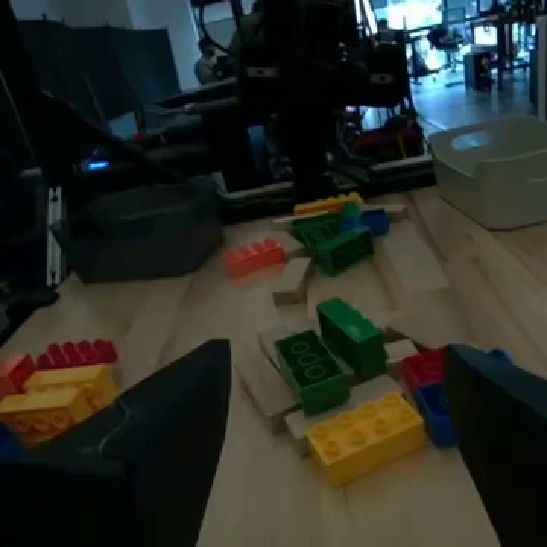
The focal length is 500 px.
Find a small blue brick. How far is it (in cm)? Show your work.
Position in the image: (432, 397)
Edges: (427, 384), (443, 446)
Apparent span = √((443 - 427)² + (446 - 384)²) = 64 px
Physical span ≈ 3.7 cm
Distance from the camera = focal length × physical span / apparent span = 500 × 3.7 / 64 = 28.9 cm
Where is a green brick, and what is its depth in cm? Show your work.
Position in the image: (313, 374)
Edges: (289, 384), (333, 359)
Apparent span = √((333 - 289)² + (384 - 359)²) = 51 px
Physical span ≈ 3.4 cm
Distance from the camera = focal length × physical span / apparent span = 500 × 3.4 / 51 = 33.3 cm
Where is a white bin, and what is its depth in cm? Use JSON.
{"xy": [515, 164], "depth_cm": 50.2}
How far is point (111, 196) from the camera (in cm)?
67.7
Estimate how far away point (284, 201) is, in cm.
75.0
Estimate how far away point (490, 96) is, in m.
3.887
